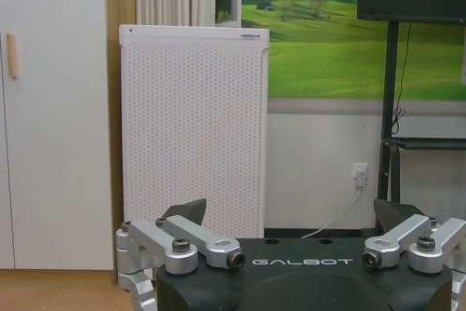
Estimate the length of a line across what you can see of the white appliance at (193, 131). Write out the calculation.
Real size ≈ 54.8 cm
Endpoints: (122, 130), (265, 132)
Apparent size = √((265 − 122)² + (132 − 130)²) = 143 px
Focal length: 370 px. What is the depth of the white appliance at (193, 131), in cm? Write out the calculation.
Distance = focal length × real size ÷ apparent size = 370 × 54.8 ÷ 143 = 141.8 cm
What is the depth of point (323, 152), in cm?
196.9
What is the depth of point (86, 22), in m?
1.374
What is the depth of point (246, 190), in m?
1.447
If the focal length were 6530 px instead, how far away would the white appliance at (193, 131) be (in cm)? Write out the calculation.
Distance = focal length × real size ÷ apparent size = 6530 × 54.8 ÷ 143 = 2502.4 cm
